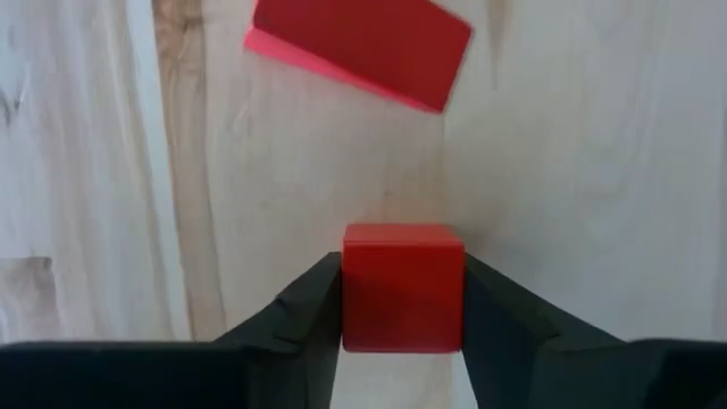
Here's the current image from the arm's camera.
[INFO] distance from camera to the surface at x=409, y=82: 11.1 cm.
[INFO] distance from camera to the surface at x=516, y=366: 6.7 cm.
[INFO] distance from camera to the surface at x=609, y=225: 12.4 cm.
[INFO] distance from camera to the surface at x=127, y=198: 12.2 cm.
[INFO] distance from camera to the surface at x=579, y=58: 11.6 cm.
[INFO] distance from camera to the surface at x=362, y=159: 12.0 cm.
